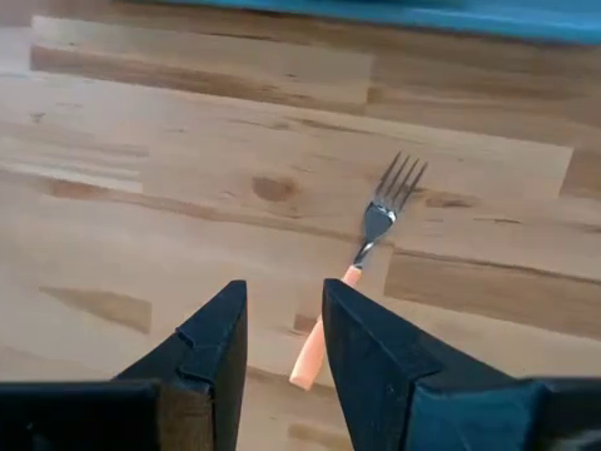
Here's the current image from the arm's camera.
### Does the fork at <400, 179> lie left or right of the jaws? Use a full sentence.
The fork at <400, 179> lies to the gripper's right.

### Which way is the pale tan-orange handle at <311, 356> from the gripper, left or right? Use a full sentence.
The lateral correction needed for the pale tan-orange handle at <311, 356> is to the right.

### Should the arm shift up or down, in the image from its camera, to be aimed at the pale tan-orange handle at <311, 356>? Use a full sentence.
In this camera frame, the fingers aim at the pale tan-orange handle at <311, 356> once they move down.

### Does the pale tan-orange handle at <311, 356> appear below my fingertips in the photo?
Yes.

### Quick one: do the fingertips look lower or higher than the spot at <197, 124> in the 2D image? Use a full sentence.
In the 2D image, the fingertips appear lower than the spot at <197, 124>.

